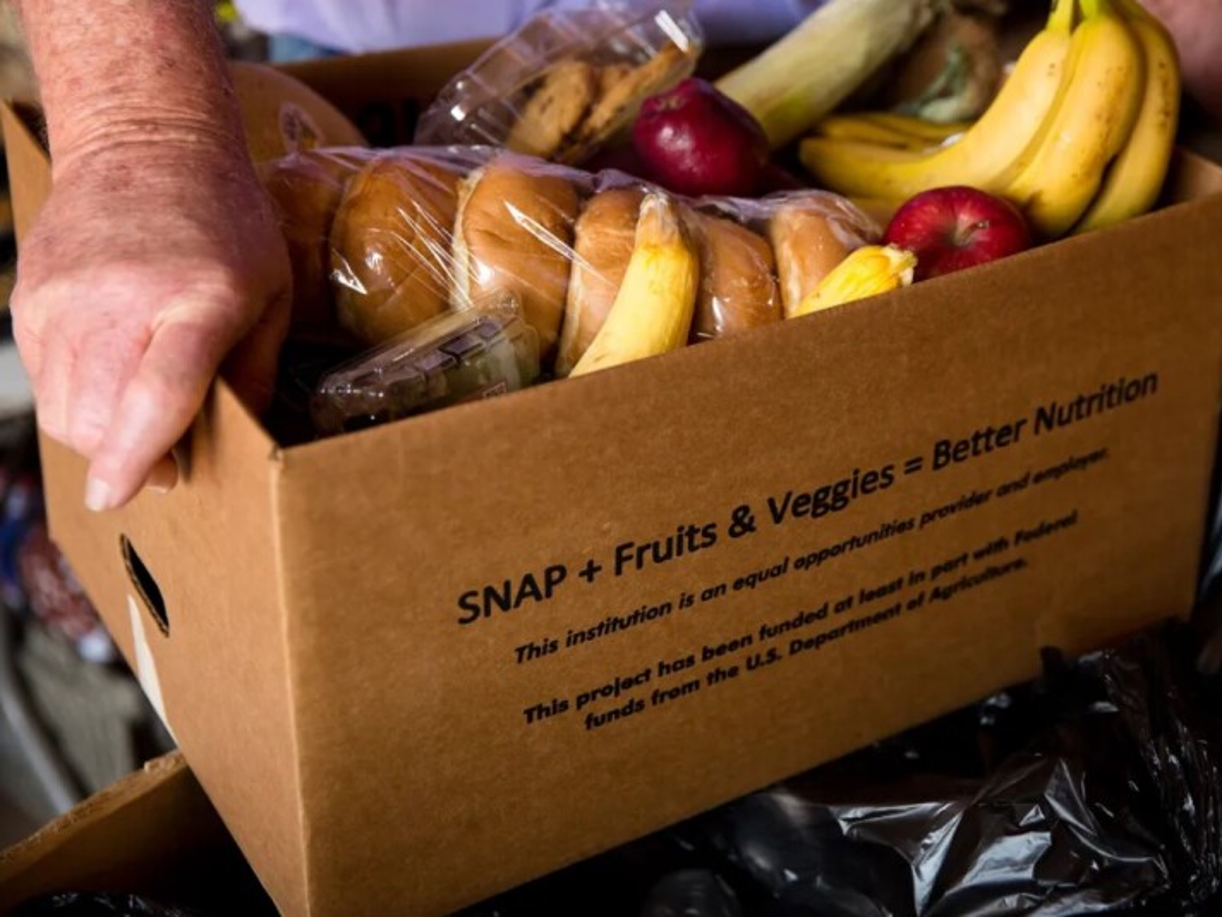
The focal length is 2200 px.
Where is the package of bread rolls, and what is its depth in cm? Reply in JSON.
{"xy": [536, 260], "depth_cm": 102.9}
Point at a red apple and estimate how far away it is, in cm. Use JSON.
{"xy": [956, 229], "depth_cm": 108.5}
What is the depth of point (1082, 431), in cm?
112.0
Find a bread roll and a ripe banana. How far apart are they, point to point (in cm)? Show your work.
Bread roll: pixel (515, 244), depth ≈ 102.8 cm
Ripe banana: pixel (649, 292), depth ≈ 101.4 cm
Gap across the image ≈ 6.8 cm
Depth gap = 102.8 − 101.4 = 1.4 cm
Distance = √(gap across the image² + depth gap²) = √(6.8² + 1.4²) = 6.9 cm
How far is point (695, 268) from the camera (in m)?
1.034
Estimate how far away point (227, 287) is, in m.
0.904
